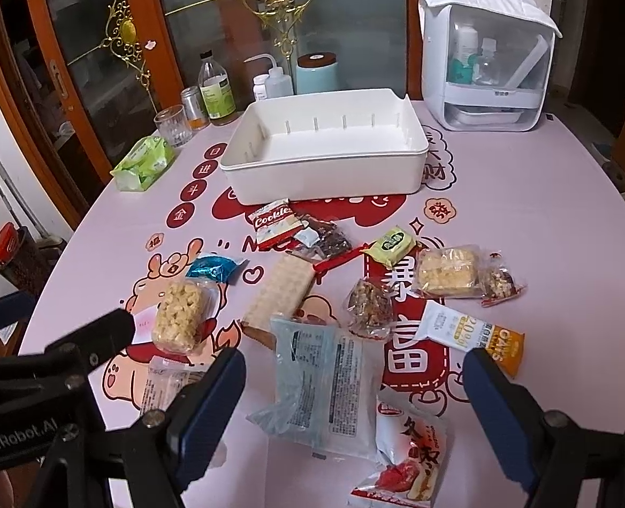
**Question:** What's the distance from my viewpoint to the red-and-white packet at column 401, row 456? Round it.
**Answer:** 21cm

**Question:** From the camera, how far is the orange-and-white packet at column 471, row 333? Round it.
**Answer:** 32cm

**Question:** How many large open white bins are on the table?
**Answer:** There is one large open white bin on the table.

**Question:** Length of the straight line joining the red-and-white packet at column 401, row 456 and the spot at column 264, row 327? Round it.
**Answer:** 21cm

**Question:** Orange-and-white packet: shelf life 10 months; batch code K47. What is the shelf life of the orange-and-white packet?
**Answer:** The shelf life of the orange-and-white packet is 10 months.

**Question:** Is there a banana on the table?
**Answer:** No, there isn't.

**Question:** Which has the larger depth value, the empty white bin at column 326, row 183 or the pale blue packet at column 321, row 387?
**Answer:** the empty white bin

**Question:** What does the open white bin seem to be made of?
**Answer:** It seems to be made of plastic.

